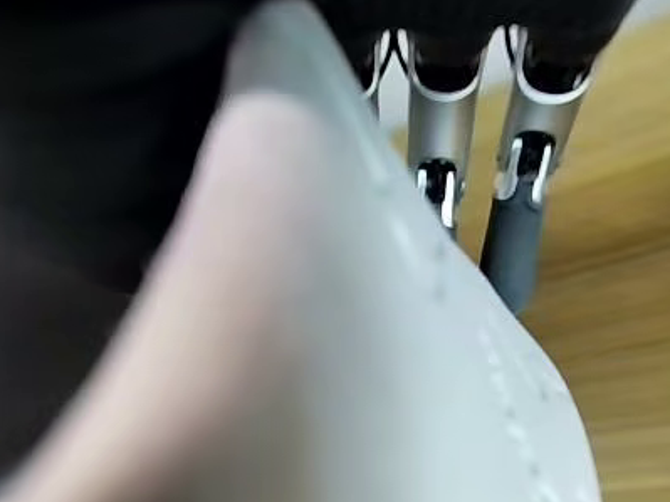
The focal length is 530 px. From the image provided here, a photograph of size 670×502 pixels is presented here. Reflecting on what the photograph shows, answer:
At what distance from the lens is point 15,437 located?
70 mm

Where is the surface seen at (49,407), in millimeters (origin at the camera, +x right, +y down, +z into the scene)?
(-40, 22, 71)

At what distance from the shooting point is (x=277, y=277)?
0.191ft

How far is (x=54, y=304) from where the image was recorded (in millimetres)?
68

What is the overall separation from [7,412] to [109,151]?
44 millimetres

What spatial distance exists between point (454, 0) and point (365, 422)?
0.140 ft

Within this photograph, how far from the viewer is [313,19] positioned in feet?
0.169

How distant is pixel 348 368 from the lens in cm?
5.9

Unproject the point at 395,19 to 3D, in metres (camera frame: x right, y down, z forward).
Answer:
(0.006, -0.021, 0.051)

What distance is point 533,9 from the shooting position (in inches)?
2.10

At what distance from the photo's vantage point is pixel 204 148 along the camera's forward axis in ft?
0.162

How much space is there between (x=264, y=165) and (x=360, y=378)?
0.027m

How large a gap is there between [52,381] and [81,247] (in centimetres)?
2.2

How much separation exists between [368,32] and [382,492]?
0.154 ft

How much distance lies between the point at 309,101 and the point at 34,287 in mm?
44

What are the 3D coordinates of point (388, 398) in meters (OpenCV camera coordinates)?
(0.006, 0.018, 0.061)

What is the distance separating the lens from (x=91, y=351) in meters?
0.070

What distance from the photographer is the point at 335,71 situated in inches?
2.02
